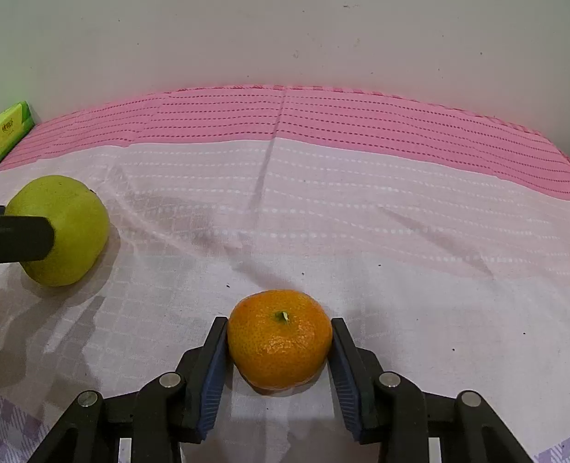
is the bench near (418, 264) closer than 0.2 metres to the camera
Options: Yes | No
Yes

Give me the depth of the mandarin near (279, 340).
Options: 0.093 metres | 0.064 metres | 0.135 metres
0.093 metres

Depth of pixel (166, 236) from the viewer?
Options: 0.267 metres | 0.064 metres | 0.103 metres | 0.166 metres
0.166 metres

